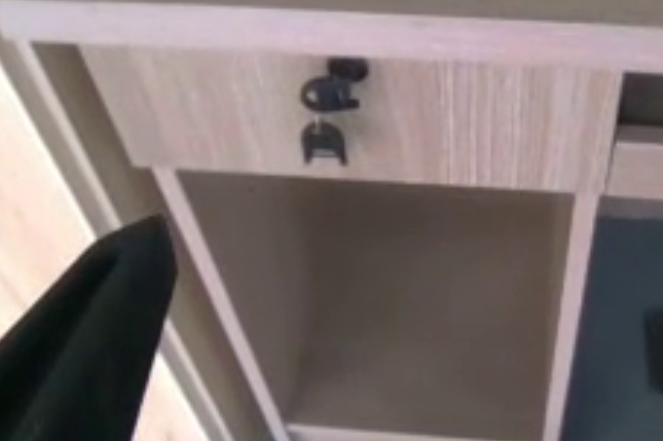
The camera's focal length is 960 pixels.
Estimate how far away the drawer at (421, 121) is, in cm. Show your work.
True size ~ 29.4 cm
Opposite edges: (109, 105), (611, 132)
Apparent size = sqrt((611 - 109)**2 + (132 - 105)**2) = 503 px
Distance = focal length * true size / apparent size = 960 * 29.4 / 503 = 56.1 cm
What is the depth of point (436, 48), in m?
0.48
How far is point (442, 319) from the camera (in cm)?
108.0
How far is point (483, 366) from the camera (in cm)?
105.0
